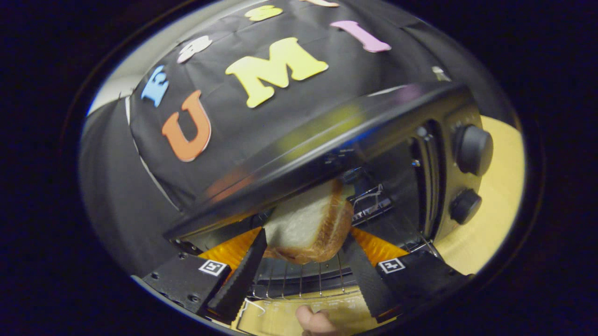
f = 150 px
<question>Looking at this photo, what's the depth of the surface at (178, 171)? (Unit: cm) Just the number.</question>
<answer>53.1</answer>
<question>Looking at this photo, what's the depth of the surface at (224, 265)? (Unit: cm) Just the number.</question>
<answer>6.7</answer>
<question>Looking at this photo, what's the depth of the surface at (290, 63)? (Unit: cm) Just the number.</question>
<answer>42.4</answer>
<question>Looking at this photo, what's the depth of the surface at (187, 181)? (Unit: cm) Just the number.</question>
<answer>54.2</answer>
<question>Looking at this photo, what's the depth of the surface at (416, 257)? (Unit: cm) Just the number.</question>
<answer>6.3</answer>
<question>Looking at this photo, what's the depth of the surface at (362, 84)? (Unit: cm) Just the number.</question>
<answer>42.1</answer>
